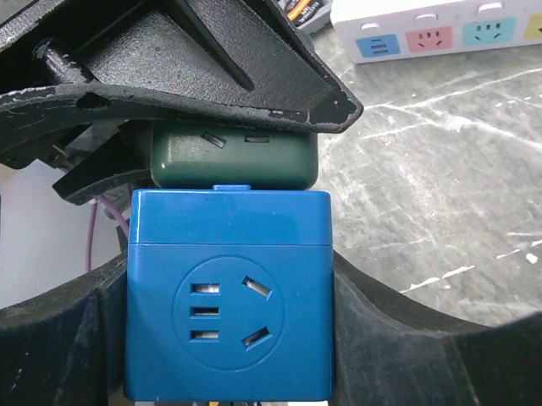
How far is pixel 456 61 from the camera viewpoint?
333mm

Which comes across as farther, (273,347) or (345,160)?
(345,160)

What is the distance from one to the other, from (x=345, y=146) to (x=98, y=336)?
311mm

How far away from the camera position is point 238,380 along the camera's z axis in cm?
9.9

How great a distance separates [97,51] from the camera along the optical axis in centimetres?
10.7

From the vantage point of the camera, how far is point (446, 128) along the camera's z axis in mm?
325

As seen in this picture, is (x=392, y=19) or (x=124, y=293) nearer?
(x=124, y=293)

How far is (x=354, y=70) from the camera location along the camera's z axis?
37.4 centimetres

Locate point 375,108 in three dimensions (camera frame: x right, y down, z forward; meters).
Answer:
(0.099, -0.090, 0.357)

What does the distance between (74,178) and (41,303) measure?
0.110m

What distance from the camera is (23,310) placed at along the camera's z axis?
7.4cm

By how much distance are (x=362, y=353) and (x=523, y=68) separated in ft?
1.074

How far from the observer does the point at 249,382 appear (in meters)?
0.099

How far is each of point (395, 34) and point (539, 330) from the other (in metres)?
0.328

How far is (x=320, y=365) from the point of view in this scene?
0.102 m

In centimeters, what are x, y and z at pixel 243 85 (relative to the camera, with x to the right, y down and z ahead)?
(-0.9, -3.6, 11.2)

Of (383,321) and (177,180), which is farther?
(177,180)

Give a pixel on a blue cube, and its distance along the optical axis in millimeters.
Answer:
(226,296), 102 millimeters
